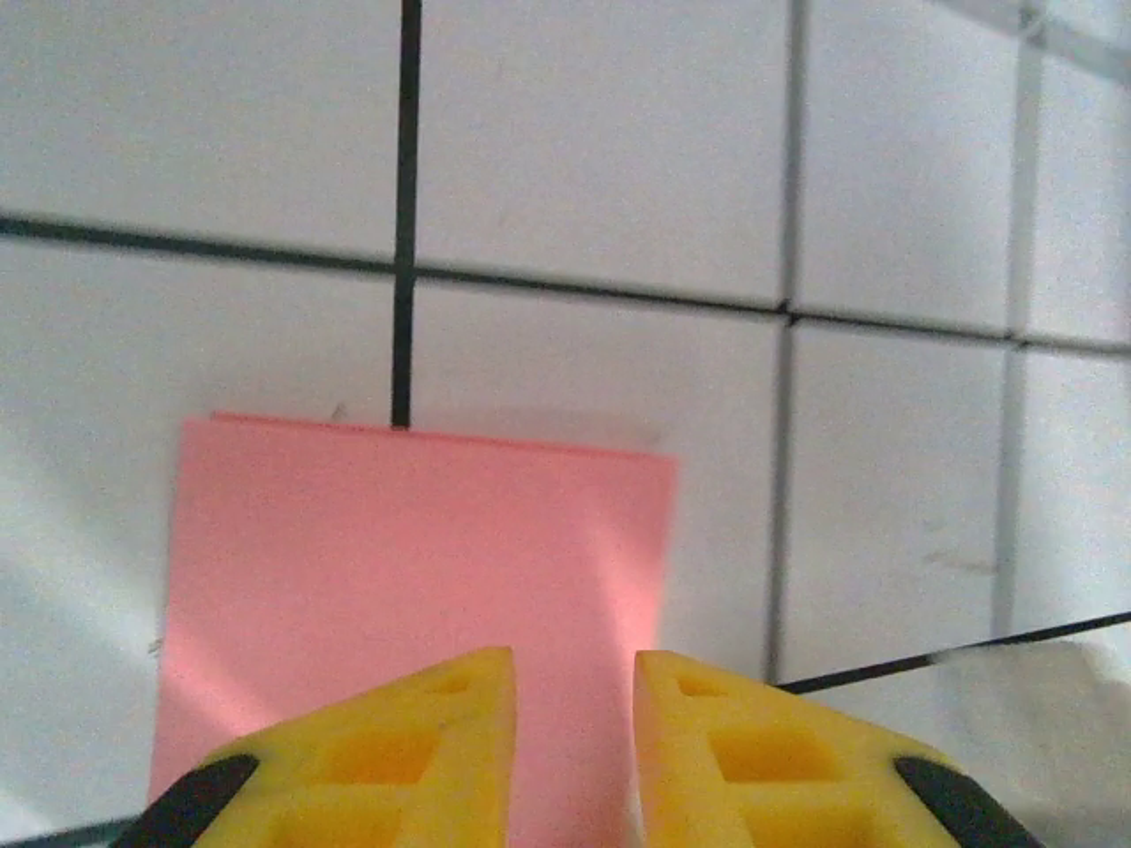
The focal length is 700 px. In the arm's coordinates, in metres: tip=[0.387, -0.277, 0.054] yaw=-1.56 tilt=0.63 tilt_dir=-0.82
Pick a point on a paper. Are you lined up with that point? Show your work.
Paper: pixel (407, 566)
Where the gripper would land, going straight down: (443, 583)
Offset right in the picture ≈ -0.007 m
Offset up in the picture ≈ 0.004 m
Picture right, in the arm's axes = (cos(yaw), sin(yaw)) = (cos(-1.56), sin(-1.56)) = (0.011, -1.000)
Picture up, in the arm's axes = (-sin(yaw), cos(yaw)) = (1.000, 0.011)
Move = offset right × picture right + offset up × picture up = -0.007 × (0.011, -1.000) + 0.004 × (1.000, 0.011) = (0.004, 0.007) m
Goal = tip + move = (0.387, -0.277) + (0.004, 0.007) = (0.391, -0.270) m
Distance to move = √(0.004² + 0.007²) = 0.008 m
Lined up (within 0.02 m)? 0.008 < 0.02, so yes
